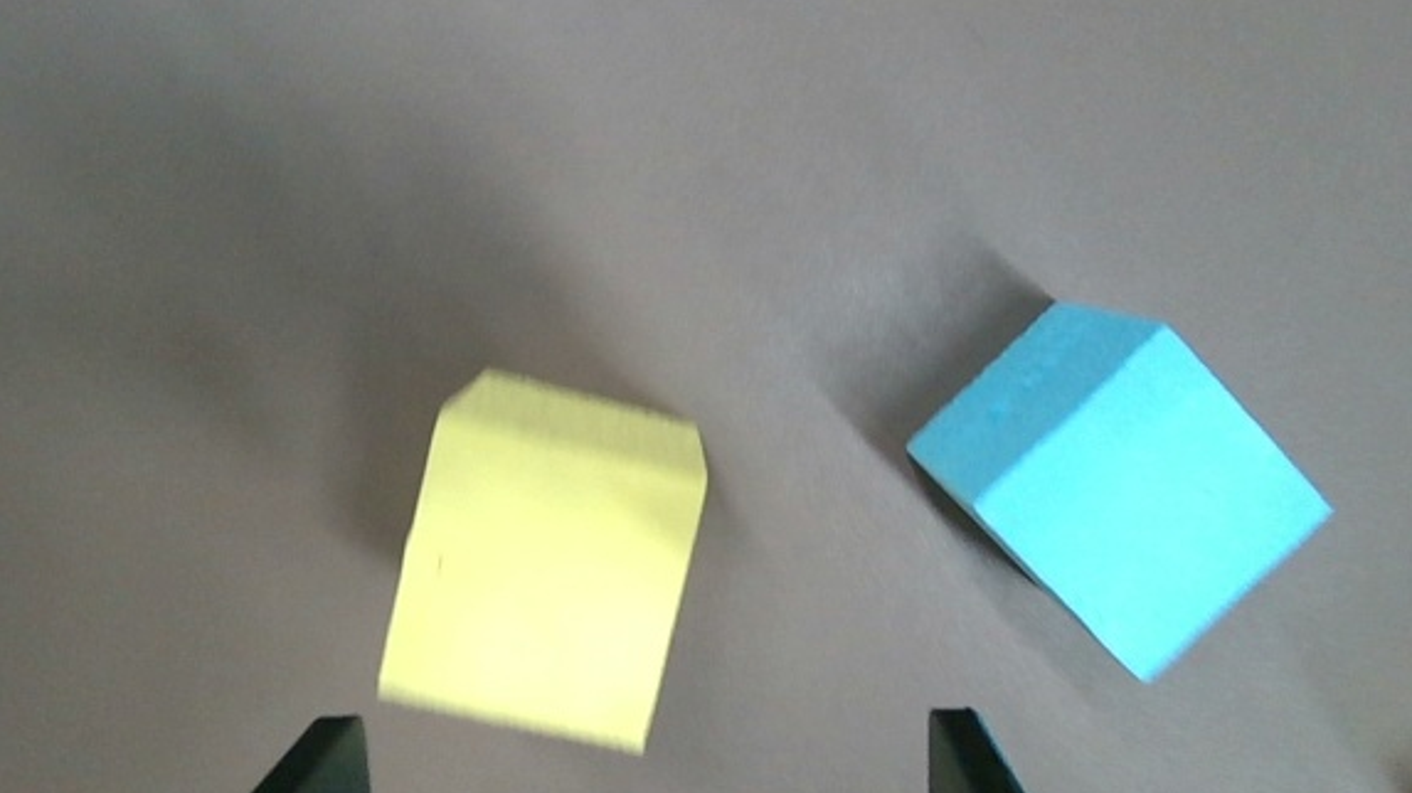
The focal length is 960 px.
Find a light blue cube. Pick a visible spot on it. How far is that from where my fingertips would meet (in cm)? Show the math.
Where the fingertips would meet: at (650, 722), depth ≈ 16.4 cm
Light blue cube: at (1097, 446), depth ≈ 21.2 cm
Ahead = object depth − fingertip depth = 21.2 − 16.4 = 4.8 cm
Right of the fingertips ≈ 9.6 cm
Down from the fingertips ≈ -4.4 cm
Total distance = √(ahead² + right² + down²) = √(4.8² + 9.6² + (-4.4)²) = 11.6 cm
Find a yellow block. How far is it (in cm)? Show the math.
Position in the image: (563, 496)
Opposite edges: (413, 528), (682, 592)
Apparent size = √((682 − 413)² + (592 − 528)²) = 277 px
True size ≈ 5.9 cm
Depth = focal length × true size / apparent size = 960 × 5.9 / 277 = 20.4 cm
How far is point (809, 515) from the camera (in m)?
0.269
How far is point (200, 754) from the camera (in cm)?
26.7
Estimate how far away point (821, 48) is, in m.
0.251
